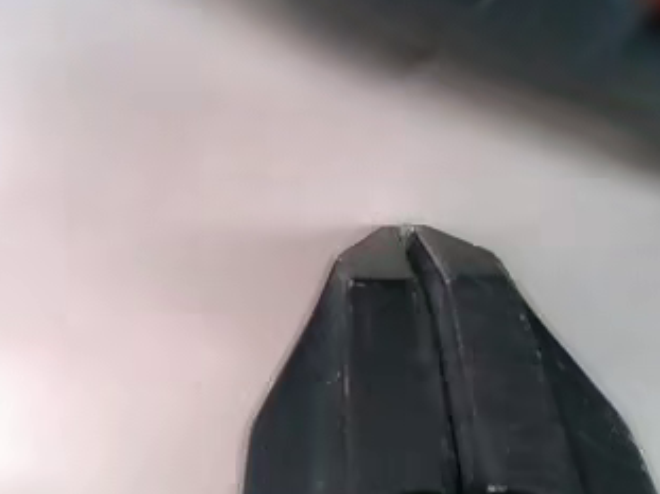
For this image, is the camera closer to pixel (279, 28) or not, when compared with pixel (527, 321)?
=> No
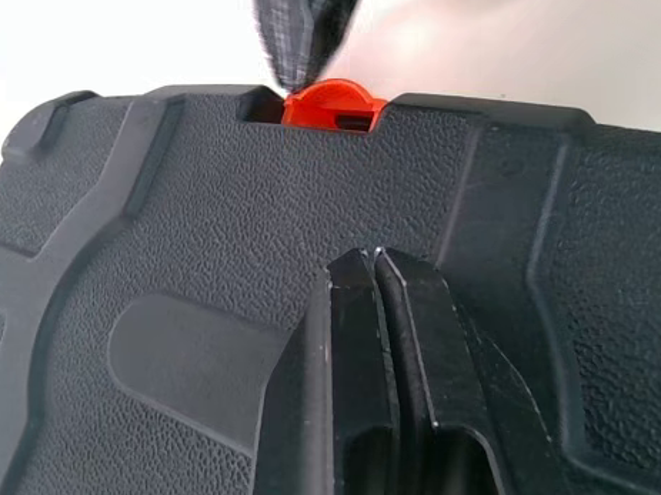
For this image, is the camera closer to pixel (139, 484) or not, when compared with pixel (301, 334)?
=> No
